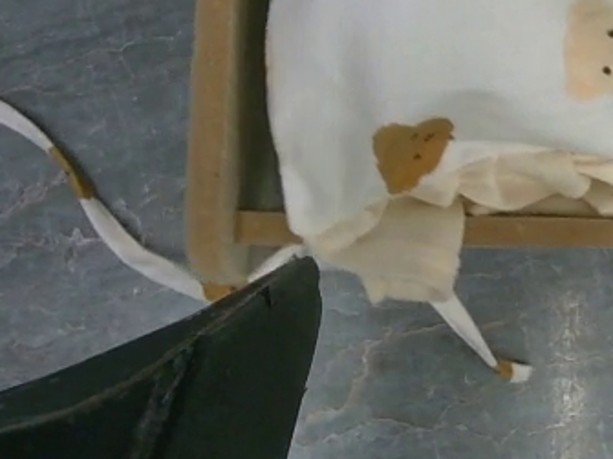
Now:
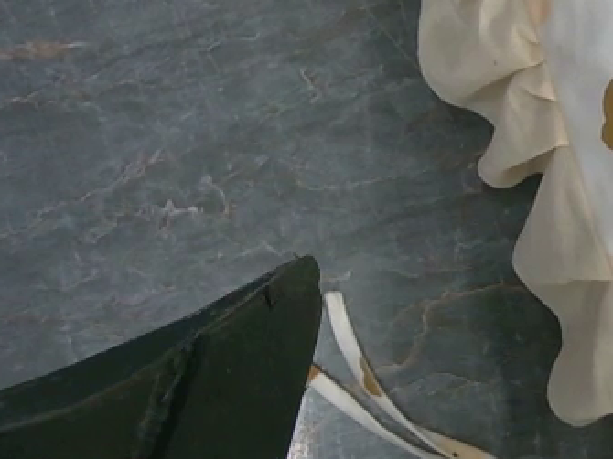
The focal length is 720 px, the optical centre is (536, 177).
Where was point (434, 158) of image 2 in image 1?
hidden
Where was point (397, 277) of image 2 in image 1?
[336, 315]
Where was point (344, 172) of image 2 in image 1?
hidden
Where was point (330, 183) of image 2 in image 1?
hidden
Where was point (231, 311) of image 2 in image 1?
on the gripper
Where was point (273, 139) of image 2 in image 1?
hidden
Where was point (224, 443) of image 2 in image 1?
on the gripper
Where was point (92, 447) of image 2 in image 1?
on the gripper
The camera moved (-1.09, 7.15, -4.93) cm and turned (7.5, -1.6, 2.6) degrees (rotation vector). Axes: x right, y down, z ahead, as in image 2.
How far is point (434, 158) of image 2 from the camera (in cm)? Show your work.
In image 1: hidden, so can't triangulate
Depth by eye ≈ 45.4 cm
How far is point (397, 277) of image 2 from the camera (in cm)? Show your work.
In image 1: (336, 315)
Lens distortion: small
Without the rotation = (336, 315) rotated by (-7.5, 1.6, -2.6) degrees = (360, 423)
Disparity in y = 423 - 277 = 146 px
Pixels from centre = 423 - 177 = 246 px
Depth = (focal length * move down - pixels from centre * move ahead) / disparity = (720 * 7.15 - 246 * (-4.93)) / 146 = (5148 - (-1212.78)) / 146 = 6360.78 / 146 = 43.6 cm
